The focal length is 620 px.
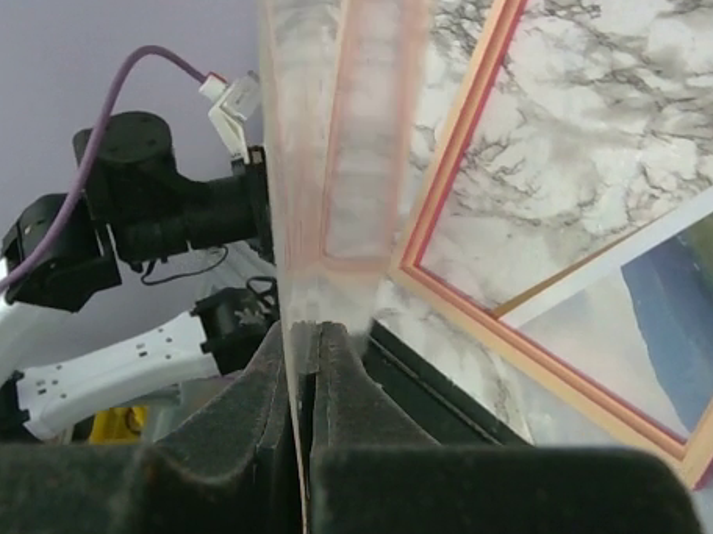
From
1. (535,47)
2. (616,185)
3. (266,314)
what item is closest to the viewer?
(616,185)

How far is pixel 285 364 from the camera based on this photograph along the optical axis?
107mm

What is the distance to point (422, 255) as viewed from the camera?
63.5 centimetres

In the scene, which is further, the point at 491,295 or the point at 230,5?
the point at 230,5

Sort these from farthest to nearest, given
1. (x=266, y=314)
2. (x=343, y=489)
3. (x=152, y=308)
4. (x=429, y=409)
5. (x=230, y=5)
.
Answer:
1. (x=152, y=308)
2. (x=230, y=5)
3. (x=266, y=314)
4. (x=429, y=409)
5. (x=343, y=489)

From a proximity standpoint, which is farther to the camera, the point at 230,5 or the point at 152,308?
the point at 152,308

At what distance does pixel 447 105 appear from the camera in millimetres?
626

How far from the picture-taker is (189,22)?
2.578 ft

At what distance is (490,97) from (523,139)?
0.060 metres

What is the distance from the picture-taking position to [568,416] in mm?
502

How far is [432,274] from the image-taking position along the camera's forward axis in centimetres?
62.5

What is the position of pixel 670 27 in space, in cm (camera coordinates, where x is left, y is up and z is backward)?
(-24.0, 18.4, -46.7)

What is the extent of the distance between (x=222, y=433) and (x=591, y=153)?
0.492m

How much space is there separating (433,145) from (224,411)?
57.6cm

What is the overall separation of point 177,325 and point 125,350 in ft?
0.190

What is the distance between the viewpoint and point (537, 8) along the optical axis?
1.822 ft

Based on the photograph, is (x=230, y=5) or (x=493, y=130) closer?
(x=493, y=130)

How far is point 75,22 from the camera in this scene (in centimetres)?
70.6

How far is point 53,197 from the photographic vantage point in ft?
1.566

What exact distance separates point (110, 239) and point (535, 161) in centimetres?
36.6

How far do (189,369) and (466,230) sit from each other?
0.320 m

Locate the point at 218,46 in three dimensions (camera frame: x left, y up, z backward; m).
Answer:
(0.189, 0.301, -0.821)

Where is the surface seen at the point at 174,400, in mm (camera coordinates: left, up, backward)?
(277, -203, -930)
